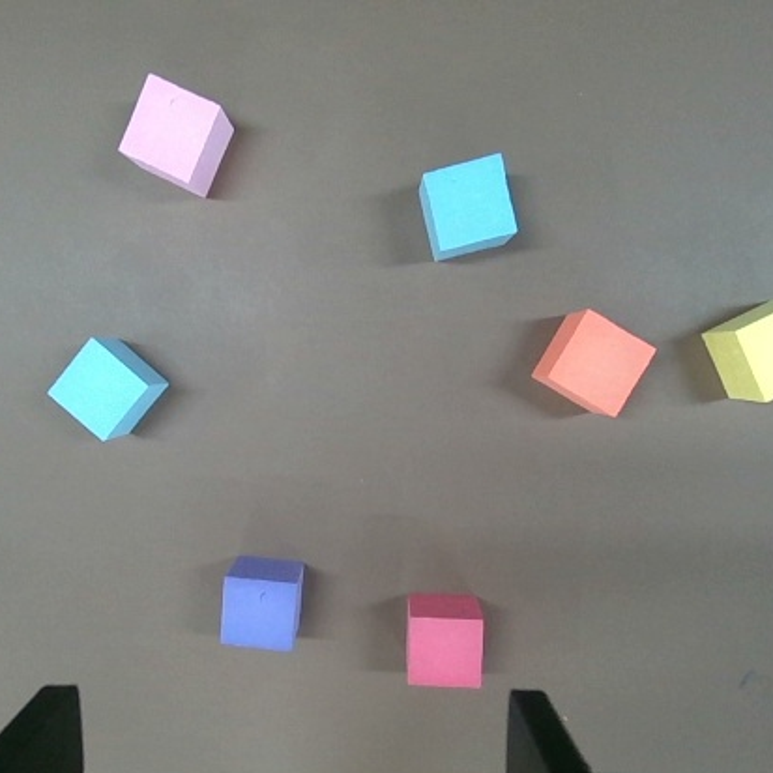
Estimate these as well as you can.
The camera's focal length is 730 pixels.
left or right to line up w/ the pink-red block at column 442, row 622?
For the pink-red block at column 442, row 622, it's right.
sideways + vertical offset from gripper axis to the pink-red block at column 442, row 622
Move 9.4 centimeters right and 10.9 centimeters down.
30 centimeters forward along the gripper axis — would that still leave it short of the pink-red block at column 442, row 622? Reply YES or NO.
YES
